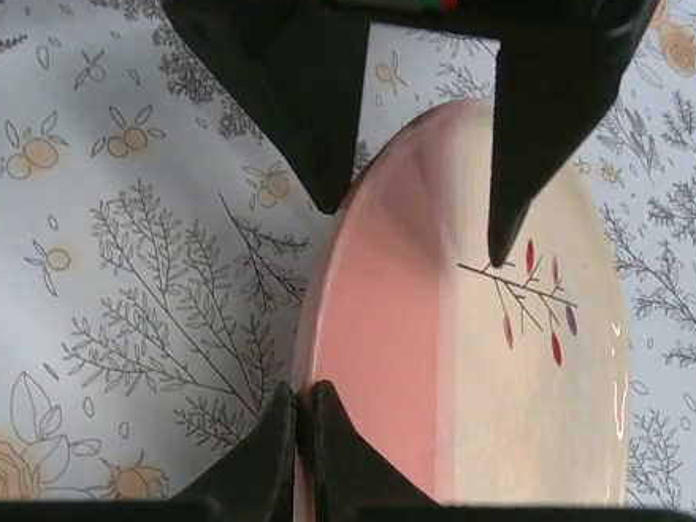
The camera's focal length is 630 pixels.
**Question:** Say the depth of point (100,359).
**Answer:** Approximately 0.228 meters.

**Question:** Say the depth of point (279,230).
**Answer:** Approximately 0.265 meters.

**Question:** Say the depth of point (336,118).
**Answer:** Approximately 0.191 meters.

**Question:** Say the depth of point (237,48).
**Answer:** Approximately 0.153 meters.

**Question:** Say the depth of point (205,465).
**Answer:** Approximately 0.231 meters.

